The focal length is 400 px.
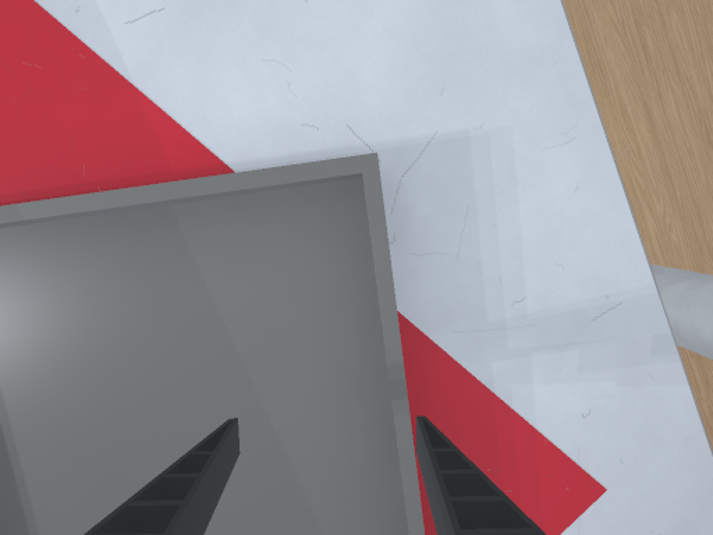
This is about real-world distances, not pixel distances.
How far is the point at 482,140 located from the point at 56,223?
0.20 meters

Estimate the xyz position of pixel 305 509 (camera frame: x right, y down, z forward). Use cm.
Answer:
(-2.5, 11.9, 19.9)

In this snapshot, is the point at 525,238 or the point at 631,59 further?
the point at 631,59

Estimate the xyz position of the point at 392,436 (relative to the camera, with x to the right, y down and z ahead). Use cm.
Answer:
(1.7, 8.1, 19.3)

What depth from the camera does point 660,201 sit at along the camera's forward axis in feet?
2.67

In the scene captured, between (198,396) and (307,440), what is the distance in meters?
0.06

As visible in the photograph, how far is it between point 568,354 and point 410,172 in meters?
0.11

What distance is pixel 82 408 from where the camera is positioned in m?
0.20

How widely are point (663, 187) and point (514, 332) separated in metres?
0.85

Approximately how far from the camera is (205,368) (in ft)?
0.62

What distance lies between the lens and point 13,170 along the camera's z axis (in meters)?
0.18

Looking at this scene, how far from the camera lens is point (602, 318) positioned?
0.19 metres

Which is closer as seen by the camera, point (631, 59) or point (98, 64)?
point (98, 64)

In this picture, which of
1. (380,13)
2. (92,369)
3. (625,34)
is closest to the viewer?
(380,13)

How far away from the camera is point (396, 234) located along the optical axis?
18.3cm

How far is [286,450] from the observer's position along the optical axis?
19.5 centimetres

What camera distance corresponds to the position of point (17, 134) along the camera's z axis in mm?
181

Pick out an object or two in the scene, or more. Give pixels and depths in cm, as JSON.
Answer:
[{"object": "tray", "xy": [205, 350], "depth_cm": 18.9}]
